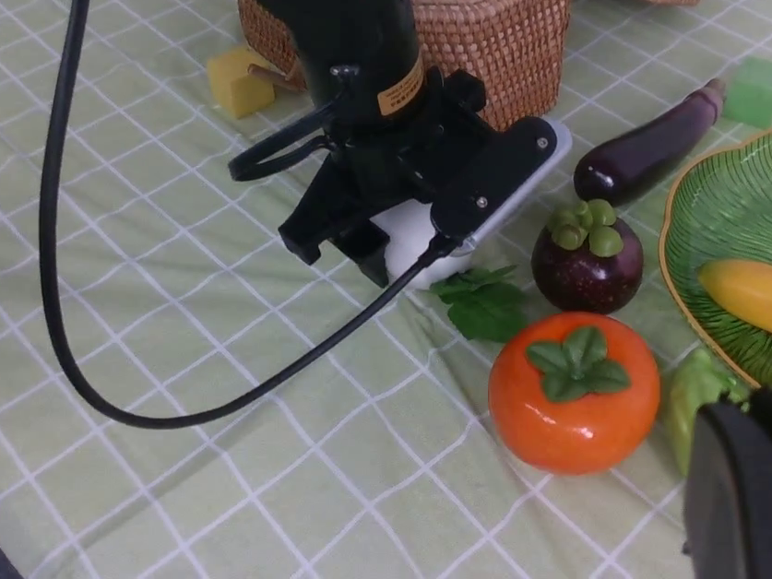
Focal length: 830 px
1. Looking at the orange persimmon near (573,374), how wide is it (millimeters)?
About 82 millimeters across.
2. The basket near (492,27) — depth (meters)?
I'd say 0.516 meters.
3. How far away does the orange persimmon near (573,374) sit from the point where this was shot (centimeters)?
About 40.4 centimeters from the camera.
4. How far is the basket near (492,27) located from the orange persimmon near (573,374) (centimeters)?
Best guess: 23.1 centimeters.
